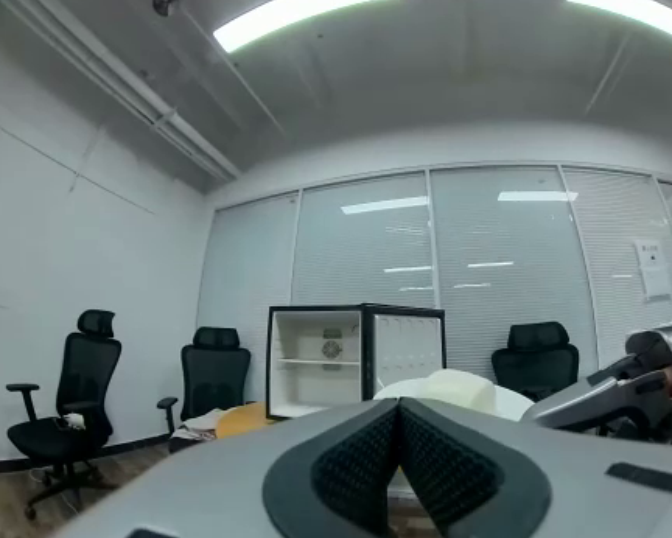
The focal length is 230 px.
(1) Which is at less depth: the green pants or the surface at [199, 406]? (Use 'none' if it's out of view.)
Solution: none
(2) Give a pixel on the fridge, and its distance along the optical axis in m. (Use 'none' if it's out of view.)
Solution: [350, 355], 0.99m
